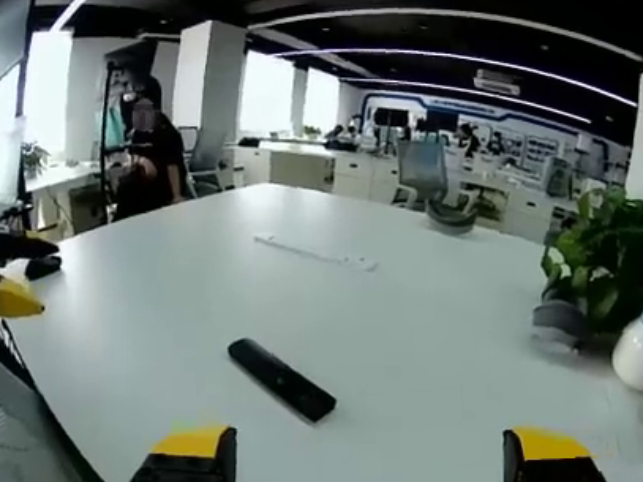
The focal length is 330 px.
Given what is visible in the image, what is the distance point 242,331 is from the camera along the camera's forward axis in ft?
1.445

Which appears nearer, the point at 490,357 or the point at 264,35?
the point at 490,357

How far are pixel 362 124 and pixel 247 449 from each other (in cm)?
574.0

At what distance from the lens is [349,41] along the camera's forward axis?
15.491ft

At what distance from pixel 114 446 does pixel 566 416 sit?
509mm

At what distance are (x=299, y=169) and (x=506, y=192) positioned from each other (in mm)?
2010

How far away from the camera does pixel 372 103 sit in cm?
571.1

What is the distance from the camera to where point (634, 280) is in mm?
332

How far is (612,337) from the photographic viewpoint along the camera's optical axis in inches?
17.20

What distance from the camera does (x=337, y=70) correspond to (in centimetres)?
567.7

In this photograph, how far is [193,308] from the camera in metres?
0.486

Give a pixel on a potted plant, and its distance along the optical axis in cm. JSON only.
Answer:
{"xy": [620, 266], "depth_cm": 34.6}

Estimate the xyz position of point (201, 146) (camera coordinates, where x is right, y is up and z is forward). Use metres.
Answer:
(-1.037, 0.821, 2.650)

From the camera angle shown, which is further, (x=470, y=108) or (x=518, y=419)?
(x=470, y=108)

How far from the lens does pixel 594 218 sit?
0.437 meters

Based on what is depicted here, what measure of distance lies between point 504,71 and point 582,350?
5780 millimetres

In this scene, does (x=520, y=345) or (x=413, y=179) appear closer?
(x=520, y=345)

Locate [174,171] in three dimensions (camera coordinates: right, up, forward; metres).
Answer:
(-1.129, 0.549, 2.342)
